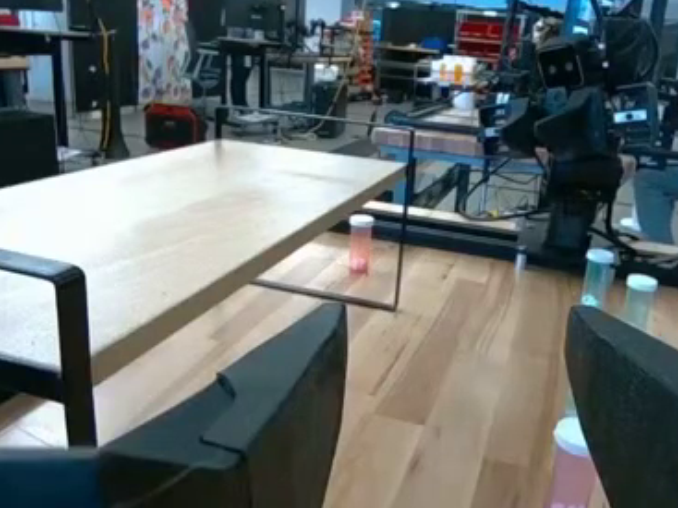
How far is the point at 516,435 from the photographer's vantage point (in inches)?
16.01

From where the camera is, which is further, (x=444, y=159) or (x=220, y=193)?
(x=444, y=159)

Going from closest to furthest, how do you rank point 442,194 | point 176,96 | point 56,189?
point 56,189
point 442,194
point 176,96

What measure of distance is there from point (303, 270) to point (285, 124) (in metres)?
4.397

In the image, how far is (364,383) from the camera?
1.527 feet

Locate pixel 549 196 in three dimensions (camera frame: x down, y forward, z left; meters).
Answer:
(-0.071, 0.712, -0.261)

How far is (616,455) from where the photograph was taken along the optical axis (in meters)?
0.084

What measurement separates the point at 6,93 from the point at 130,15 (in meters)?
1.288

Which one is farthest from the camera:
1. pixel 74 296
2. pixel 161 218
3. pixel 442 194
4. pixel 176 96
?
pixel 176 96

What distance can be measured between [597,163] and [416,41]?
4.018 m

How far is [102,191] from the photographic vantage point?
396 mm

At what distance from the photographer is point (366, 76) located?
465.2 centimetres

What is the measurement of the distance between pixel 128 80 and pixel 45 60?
1.942 ft

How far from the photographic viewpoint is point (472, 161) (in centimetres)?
170.4

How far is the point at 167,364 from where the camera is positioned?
1.602 feet

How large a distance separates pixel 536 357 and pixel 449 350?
0.248ft

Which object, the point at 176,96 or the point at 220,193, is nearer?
the point at 220,193

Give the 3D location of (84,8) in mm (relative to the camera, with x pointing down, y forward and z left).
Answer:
(-1635, 4123, 1674)

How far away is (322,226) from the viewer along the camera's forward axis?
37.3 cm

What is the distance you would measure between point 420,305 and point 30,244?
0.384 metres

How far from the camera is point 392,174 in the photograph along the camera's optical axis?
19.92 inches

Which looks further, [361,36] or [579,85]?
[361,36]

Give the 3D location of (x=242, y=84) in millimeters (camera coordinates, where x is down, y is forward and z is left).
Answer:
(-1336, 4771, 737)
